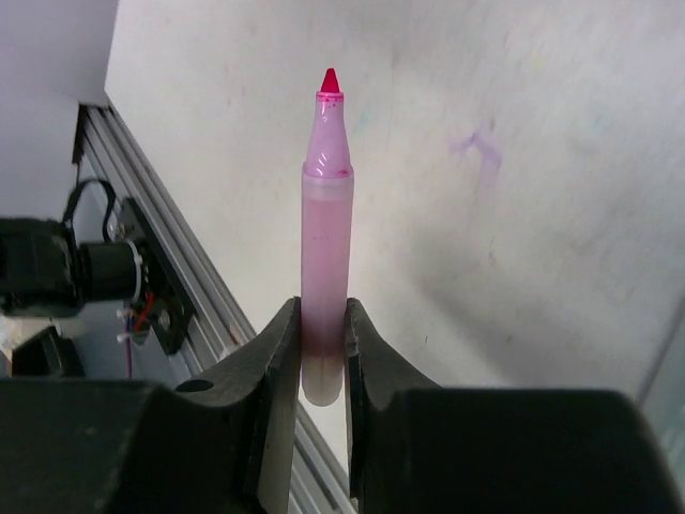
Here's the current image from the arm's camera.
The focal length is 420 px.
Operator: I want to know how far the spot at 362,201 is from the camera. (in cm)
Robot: 23.0
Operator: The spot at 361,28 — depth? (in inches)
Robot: 8.9
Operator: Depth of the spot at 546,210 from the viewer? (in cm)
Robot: 16.2
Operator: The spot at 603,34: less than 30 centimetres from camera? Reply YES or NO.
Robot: YES
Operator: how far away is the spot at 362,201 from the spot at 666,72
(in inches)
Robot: 5.4
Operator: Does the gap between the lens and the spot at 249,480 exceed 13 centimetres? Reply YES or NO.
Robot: NO
